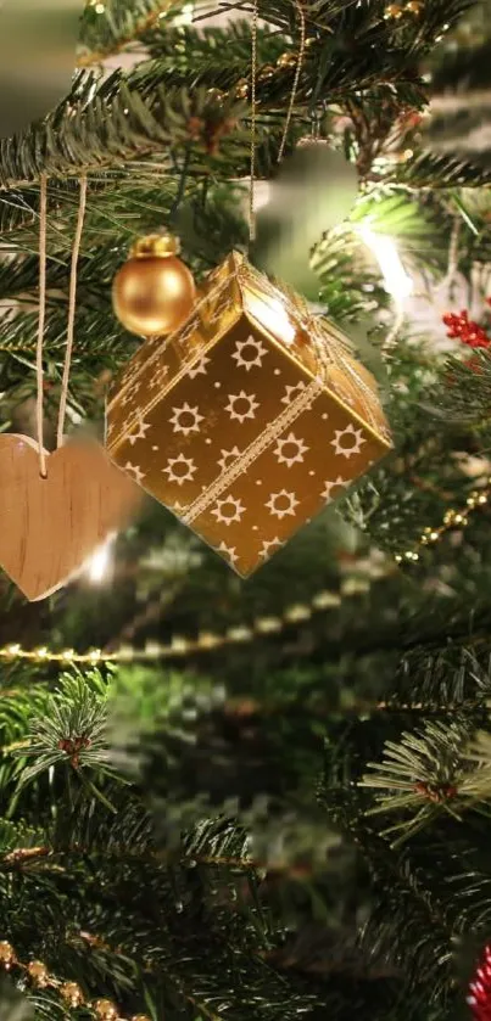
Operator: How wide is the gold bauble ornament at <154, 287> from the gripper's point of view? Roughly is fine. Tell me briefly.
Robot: Maybe 3 centimetres.
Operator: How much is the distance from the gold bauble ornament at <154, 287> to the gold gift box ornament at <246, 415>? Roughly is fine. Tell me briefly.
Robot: 8 centimetres or so.
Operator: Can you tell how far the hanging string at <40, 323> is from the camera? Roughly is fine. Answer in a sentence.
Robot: I'd say 58 centimetres.
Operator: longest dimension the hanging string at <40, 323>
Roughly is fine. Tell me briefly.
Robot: Approximately 10 centimetres.
